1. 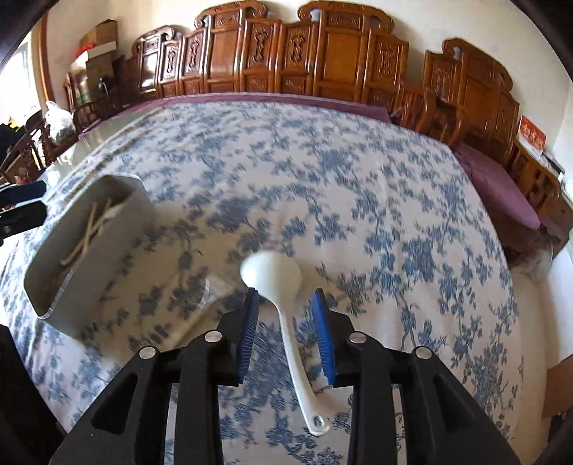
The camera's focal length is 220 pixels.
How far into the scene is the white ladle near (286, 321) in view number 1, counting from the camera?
I'd estimate 6.6in.
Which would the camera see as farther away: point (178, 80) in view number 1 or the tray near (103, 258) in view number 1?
point (178, 80) in view number 1
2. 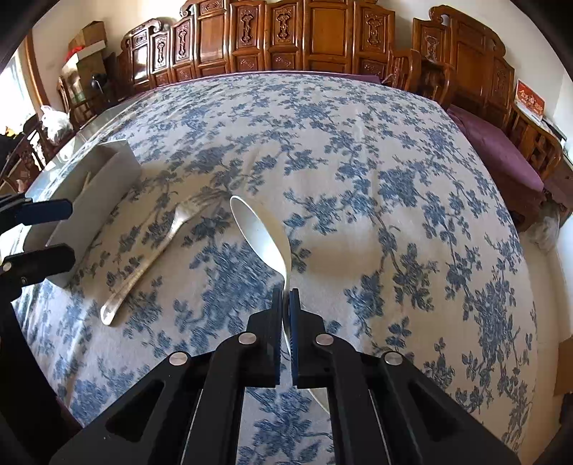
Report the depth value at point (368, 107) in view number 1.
Close to 36.0in.
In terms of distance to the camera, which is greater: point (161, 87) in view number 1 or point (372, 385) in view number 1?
The farther one is point (161, 87) in view number 1.
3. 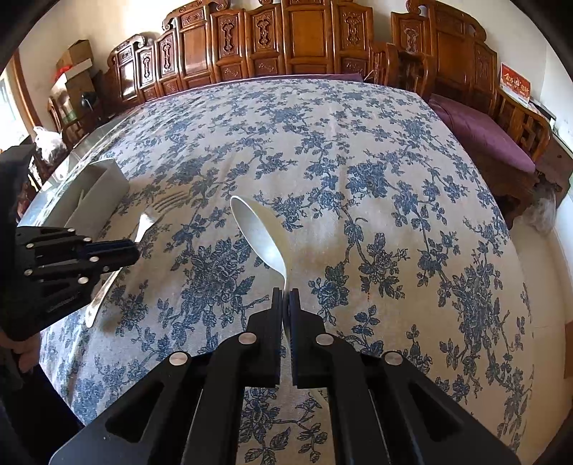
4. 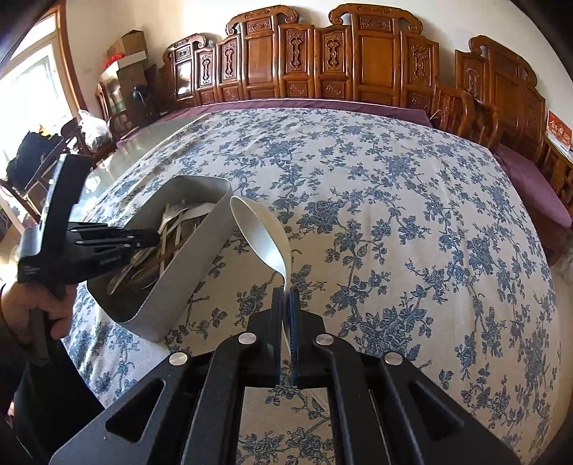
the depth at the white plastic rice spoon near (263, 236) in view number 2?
The white plastic rice spoon near (263, 236) in view number 2 sits about 6.0in away.
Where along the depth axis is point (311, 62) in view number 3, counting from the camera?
It's 35.1in away.
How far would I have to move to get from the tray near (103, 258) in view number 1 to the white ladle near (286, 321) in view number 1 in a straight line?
I'd say 7.8in.
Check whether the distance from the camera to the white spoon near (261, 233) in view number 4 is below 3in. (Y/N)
N
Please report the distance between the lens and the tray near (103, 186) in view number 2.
I'd estimate 7.6in.
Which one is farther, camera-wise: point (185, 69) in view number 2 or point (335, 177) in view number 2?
point (185, 69) in view number 2
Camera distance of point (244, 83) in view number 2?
It's about 18.2in away.
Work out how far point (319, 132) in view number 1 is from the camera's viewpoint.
It's roughly 16.5in from the lens.
